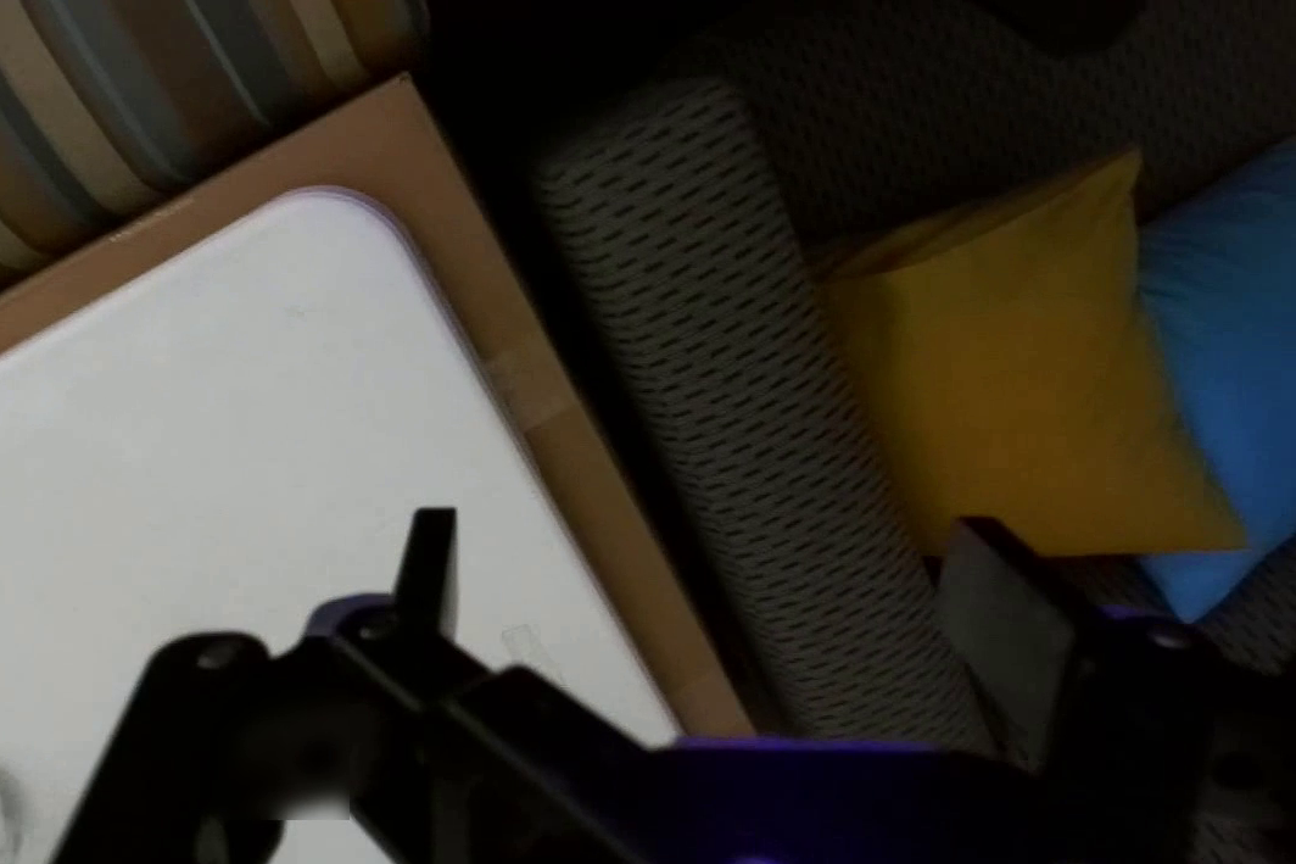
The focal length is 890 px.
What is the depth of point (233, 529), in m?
0.481
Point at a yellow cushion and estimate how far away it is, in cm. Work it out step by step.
Position in the image: (1004, 357)
Opposite edges: (977, 204), (1072, 554)
Span in the image = sqrt((1072 - 977)^2 + (554 - 204)^2) = 363 px
Actual span: about 25.9 cm
Distance from the camera = focal length * actual span / span in the image = 890 * 25.9 / 363 = 63.5 cm
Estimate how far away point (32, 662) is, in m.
0.493
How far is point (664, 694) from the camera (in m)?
0.578
